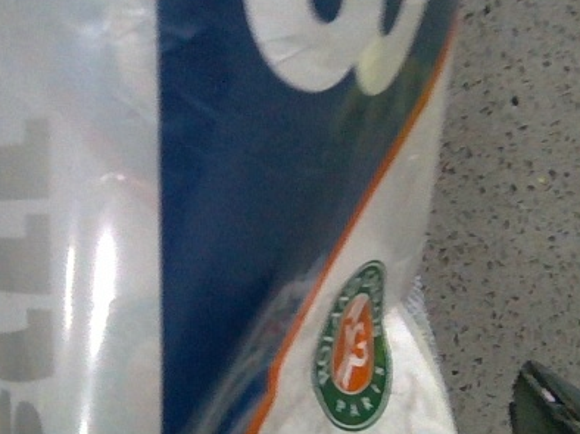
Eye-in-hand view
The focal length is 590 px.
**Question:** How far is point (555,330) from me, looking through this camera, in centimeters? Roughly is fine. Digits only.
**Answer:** 18

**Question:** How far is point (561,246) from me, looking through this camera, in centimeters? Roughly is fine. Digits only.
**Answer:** 18

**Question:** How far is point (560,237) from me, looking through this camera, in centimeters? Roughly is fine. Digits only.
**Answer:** 18

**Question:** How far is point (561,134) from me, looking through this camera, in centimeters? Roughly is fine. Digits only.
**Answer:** 18

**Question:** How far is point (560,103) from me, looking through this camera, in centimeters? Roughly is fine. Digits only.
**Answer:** 18

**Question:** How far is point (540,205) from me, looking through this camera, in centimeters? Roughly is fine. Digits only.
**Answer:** 18

